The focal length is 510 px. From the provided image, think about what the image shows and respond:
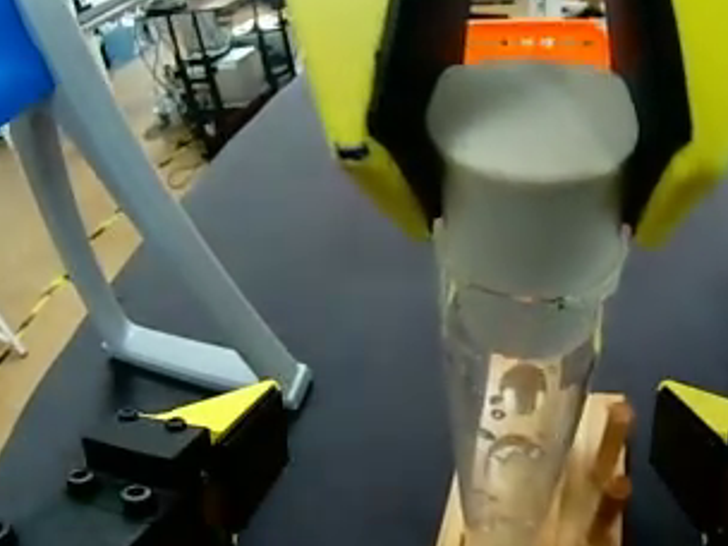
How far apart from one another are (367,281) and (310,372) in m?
0.085

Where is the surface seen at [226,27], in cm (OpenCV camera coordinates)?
(-90.0, -144.2, 277.3)

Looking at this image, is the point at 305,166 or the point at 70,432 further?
the point at 305,166

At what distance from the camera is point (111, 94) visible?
7.54 inches

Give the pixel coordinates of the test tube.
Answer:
(516, 372)

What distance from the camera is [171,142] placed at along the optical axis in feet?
8.277

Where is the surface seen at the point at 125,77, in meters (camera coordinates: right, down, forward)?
(-2.115, -1.551, 3.794)

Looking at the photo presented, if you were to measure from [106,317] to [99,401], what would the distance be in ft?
0.201

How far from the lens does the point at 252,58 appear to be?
2.449 meters

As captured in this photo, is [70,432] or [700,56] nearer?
[700,56]

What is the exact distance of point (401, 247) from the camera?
37.2 centimetres

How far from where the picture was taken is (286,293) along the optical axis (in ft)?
1.189

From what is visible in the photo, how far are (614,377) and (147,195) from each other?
25.4 centimetres

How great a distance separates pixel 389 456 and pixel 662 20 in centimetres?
24.0

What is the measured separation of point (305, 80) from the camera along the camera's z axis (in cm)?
66.7

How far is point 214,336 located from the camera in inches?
13.59

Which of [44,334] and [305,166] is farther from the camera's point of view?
[44,334]

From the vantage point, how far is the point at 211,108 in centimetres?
233.6
